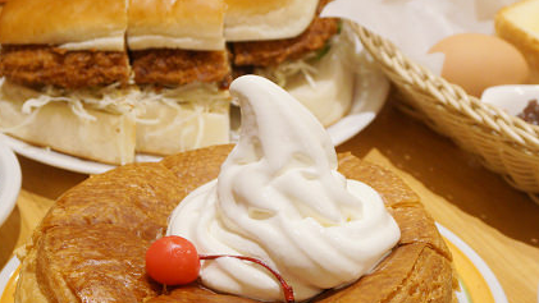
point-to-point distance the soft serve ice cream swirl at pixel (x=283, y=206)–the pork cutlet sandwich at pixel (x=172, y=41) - 18.4 centimeters
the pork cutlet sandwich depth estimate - 68.5 centimeters
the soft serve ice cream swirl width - 8.5 centimeters
